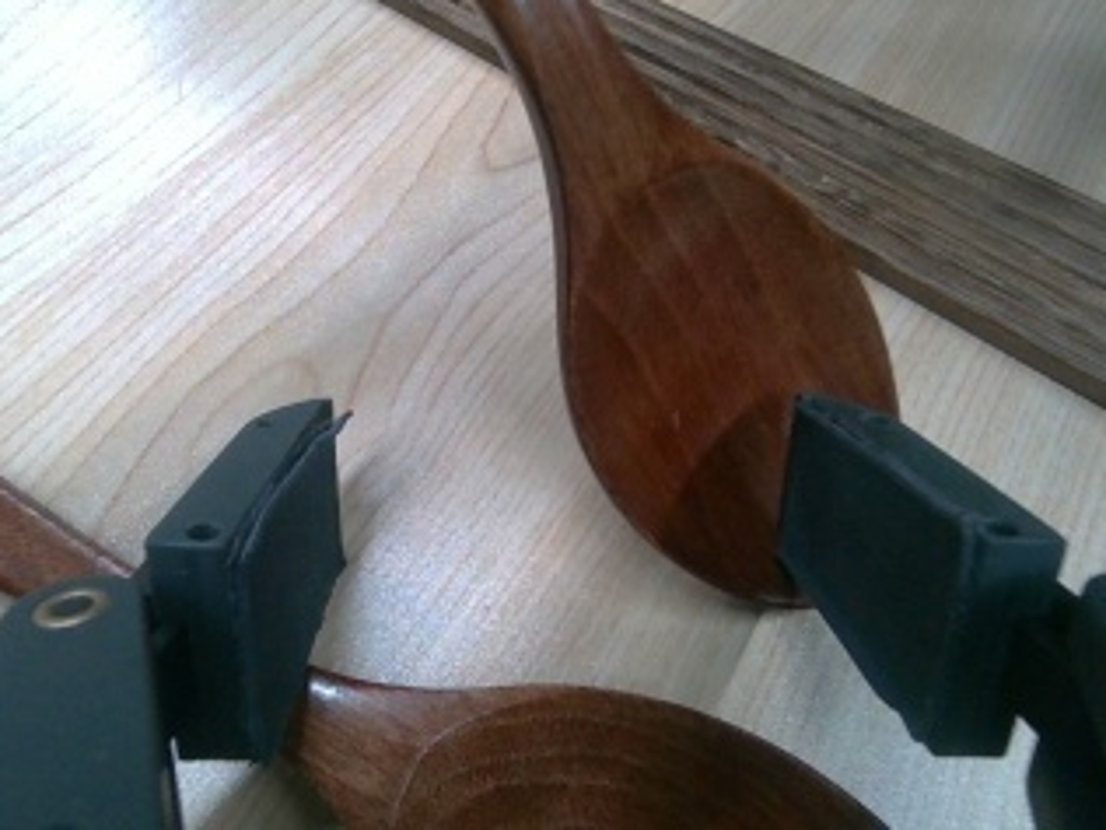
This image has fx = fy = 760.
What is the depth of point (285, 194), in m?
0.138
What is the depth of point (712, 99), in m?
0.152
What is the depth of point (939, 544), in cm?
6.4
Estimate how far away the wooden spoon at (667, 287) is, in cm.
9.0
